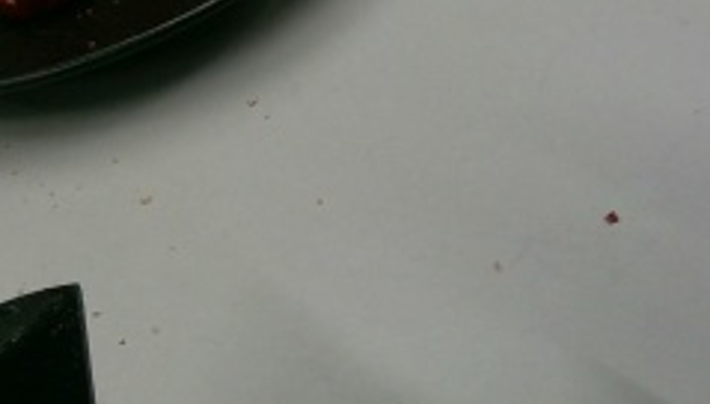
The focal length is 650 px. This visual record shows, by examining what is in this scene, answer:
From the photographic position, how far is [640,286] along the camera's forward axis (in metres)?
0.125

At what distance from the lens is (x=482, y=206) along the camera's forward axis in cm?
14.3

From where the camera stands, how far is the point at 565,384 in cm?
11.5

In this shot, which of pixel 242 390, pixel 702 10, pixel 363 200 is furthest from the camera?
pixel 702 10

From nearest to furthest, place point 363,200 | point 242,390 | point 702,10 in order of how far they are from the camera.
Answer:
point 242,390 → point 363,200 → point 702,10

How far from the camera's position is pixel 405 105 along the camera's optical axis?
0.167 m

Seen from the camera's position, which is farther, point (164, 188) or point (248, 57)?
point (248, 57)

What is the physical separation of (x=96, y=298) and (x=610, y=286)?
11.0 centimetres

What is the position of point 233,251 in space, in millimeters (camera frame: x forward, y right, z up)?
(146, -28, -11)

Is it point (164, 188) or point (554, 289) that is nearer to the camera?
point (554, 289)

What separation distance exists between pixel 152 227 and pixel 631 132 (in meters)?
0.114

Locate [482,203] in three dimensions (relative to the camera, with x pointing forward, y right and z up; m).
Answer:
(0.144, 0.028, -0.001)

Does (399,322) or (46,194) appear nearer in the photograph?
(399,322)

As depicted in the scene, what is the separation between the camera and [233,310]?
5.37 inches

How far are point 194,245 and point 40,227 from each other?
44 mm

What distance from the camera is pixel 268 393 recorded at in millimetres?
123

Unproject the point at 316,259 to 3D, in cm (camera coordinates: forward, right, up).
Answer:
(14.1, -0.8, -1.3)

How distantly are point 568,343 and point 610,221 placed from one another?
0.030 metres

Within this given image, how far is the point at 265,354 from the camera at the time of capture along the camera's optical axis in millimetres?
129

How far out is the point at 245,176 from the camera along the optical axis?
161 mm

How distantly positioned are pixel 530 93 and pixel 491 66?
0.014m

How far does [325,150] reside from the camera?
162 mm

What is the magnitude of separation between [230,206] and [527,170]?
0.229ft
